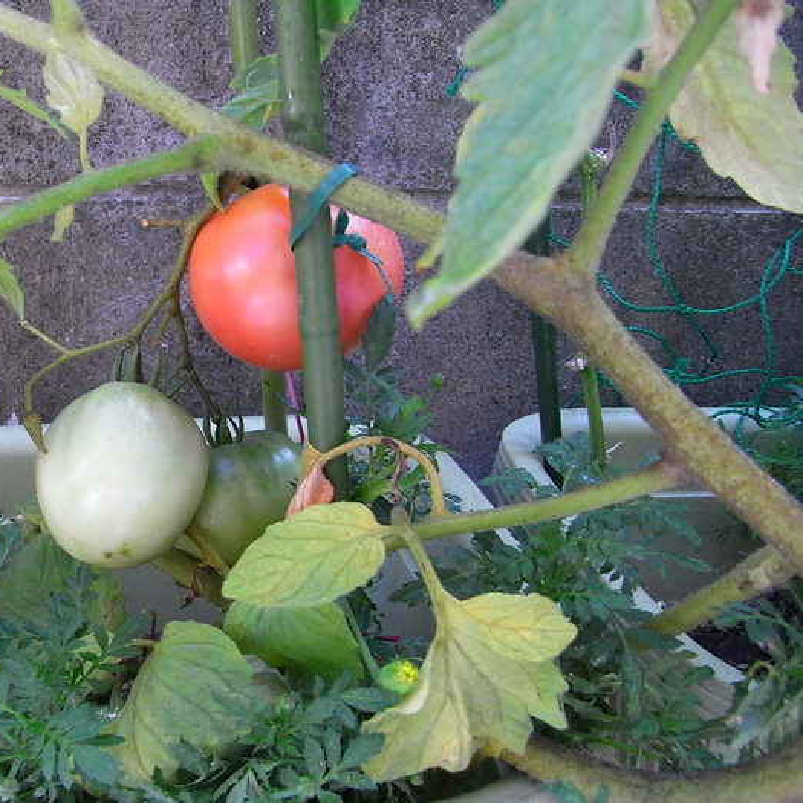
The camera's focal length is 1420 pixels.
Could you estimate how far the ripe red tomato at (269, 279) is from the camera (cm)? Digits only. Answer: 51.8
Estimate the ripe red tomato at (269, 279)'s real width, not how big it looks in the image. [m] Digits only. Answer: 0.079
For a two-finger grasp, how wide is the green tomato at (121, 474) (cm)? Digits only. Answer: 6.0
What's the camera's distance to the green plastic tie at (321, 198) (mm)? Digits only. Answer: 455
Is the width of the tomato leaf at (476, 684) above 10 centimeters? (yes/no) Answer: no
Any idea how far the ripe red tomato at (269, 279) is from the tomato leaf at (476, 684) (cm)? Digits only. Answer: 16.3
